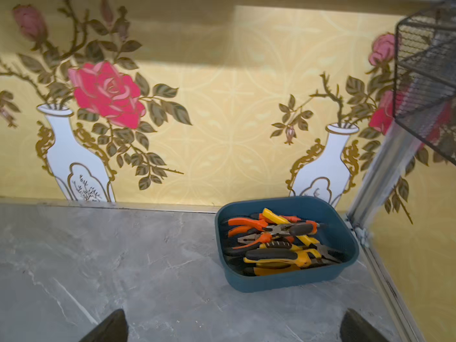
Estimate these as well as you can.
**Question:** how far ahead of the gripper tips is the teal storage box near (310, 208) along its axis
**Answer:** Roughly 35.0 centimeters

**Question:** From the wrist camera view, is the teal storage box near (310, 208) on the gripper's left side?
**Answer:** No

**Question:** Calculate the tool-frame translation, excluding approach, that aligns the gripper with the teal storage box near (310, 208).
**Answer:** Right by 17.2 centimeters / down by 14.7 centimeters

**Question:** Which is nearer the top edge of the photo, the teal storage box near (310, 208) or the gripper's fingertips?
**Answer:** The teal storage box near (310, 208)

